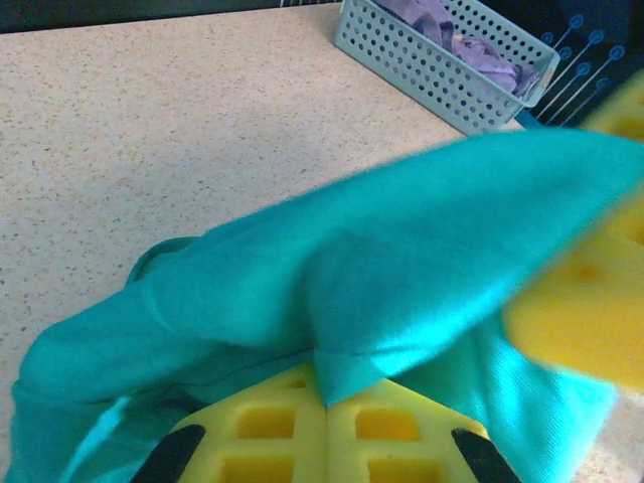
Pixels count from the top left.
How far from the camera would you say the surface at 15,116 is? Measure in centimetres. Answer: 35.3 centimetres
What's the camera depth reading for the surface at 337,316? Measure in centimetres. Answer: 7.4 centimetres
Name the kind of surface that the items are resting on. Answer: A pale, speckled countertop or tabletop
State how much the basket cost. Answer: I can't tell what the basket cost from this photo.
Depth estimate for the point at pixel 383,272, please. Measure in centimetres. Answer: 7.3 centimetres
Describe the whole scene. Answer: Yellow gripper fingers with a grid of openings are at a bunched piece of teal fabric on a pale speckled surface. Behind it, a light blue perforated basket holds some purple fabric. Another yellow part is blurred at the right edge, and the background is dark.
Is the surface at 440,24 located more distant from the camera compared to the surface at 284,172? Write 1 for yes and 0 for no. Answer: 1
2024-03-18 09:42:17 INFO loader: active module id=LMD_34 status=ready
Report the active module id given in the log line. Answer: The active module id is LMD_34.
